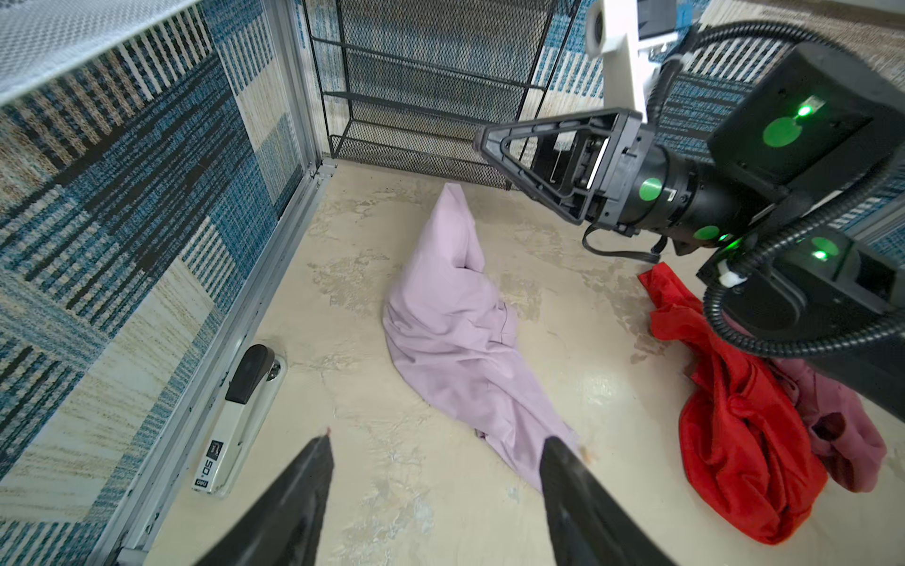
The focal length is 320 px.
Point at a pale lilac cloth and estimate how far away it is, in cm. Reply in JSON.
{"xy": [460, 323], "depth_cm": 47.9}
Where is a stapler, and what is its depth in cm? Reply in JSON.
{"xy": [239, 416], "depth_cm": 35.1}
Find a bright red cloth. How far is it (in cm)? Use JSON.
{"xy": [734, 430], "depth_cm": 38.6}
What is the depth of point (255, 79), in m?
0.49
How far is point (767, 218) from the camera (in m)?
0.20
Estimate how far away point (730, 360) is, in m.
0.40
